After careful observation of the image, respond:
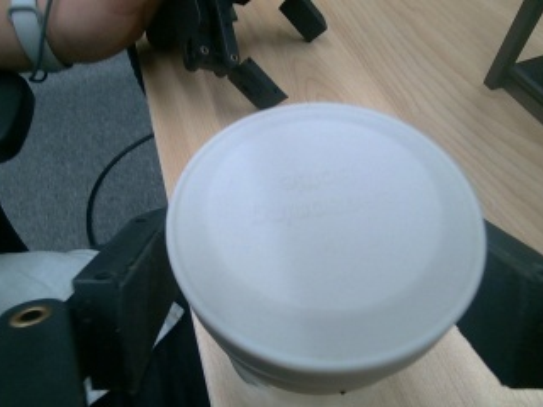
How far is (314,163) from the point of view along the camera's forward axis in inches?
3.14

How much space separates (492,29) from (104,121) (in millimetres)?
1028

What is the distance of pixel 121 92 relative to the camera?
114.7 cm

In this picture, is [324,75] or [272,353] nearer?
[272,353]

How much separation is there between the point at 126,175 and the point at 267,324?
97.4 cm

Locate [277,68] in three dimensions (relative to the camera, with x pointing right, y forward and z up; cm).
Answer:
(0.5, 30.5, 11.2)

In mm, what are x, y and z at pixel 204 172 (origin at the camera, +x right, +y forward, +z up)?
(-14, 79, 7)

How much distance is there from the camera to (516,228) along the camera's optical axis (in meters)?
0.213

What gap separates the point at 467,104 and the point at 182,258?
27.5 cm

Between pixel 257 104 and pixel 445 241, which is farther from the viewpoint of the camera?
pixel 257 104

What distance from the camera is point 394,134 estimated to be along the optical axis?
0.276 feet

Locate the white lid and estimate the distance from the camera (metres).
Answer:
[326, 236], 0.069 metres

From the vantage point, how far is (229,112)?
10.76 inches

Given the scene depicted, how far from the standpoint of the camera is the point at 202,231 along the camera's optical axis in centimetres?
7.1

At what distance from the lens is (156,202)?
0.905 m

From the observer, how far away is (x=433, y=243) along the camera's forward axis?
6.8cm

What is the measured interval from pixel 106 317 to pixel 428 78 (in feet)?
0.985

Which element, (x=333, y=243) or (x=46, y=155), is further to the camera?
(x=46, y=155)
